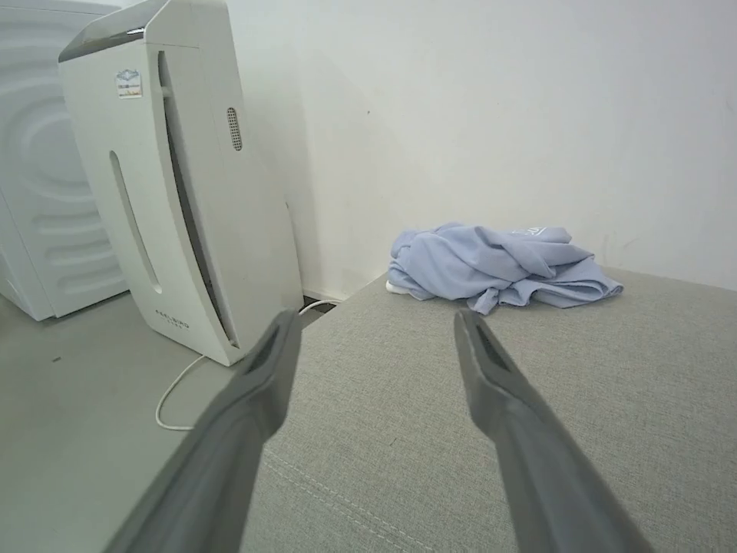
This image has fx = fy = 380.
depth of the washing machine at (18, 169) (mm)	1051
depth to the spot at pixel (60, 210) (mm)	1154
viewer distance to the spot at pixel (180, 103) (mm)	704
